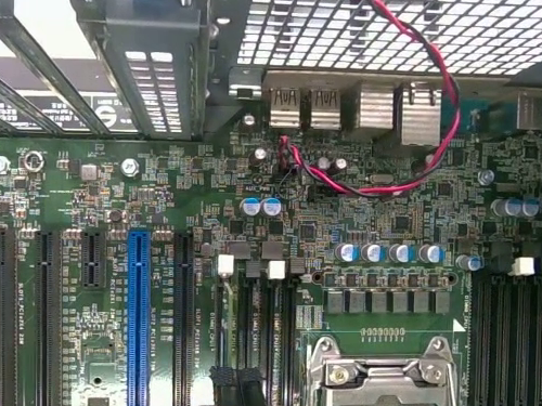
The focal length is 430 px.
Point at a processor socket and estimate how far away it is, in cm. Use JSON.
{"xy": [384, 377], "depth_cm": 20.1}
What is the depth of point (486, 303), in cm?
20.7
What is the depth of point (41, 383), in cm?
19.4
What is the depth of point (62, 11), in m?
0.091
